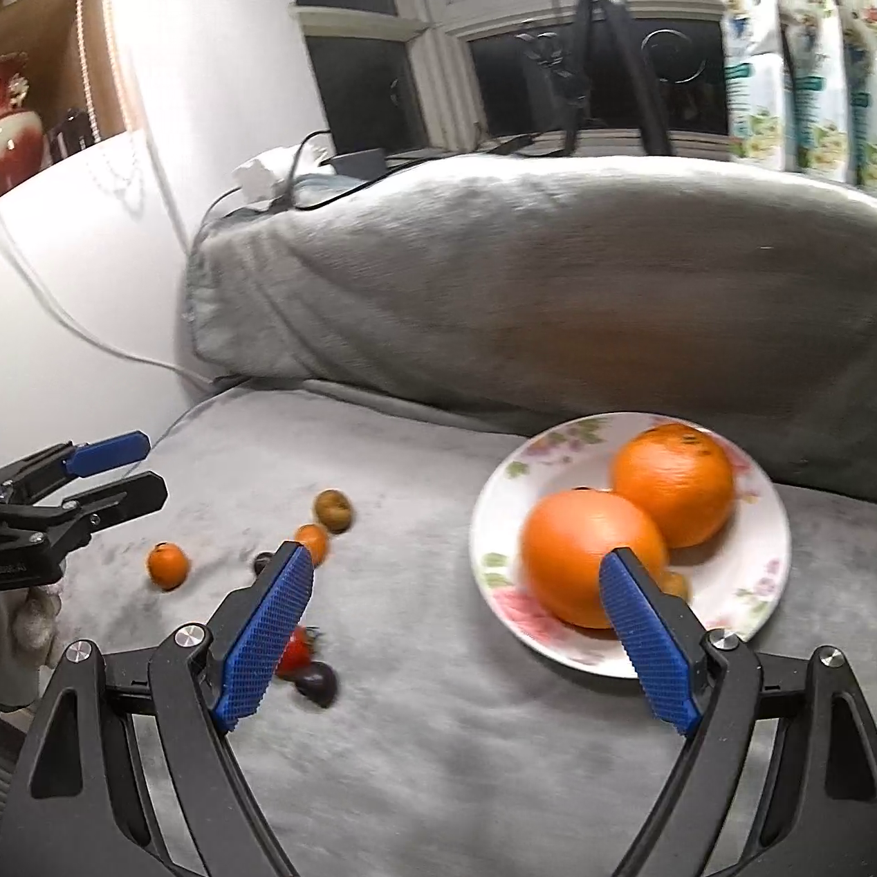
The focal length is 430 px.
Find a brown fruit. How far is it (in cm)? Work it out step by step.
Pixel: (332, 507)
Endpoints: (318, 494), (350, 526)
Apparent span = sqrt((350 - 318)^2 + (526 - 494)^2) = 45 px
Actual span: about 3.1 cm
Distance = focal length * actual span / apparent span = 430 * 3.1 / 45 = 29.6 cm
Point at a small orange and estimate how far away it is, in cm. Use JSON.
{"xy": [674, 469], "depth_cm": 19.1}
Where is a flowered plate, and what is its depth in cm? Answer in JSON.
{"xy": [739, 573], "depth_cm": 17.9}
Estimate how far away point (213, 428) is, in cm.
43.8
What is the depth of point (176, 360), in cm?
46.3
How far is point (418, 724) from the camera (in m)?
0.17
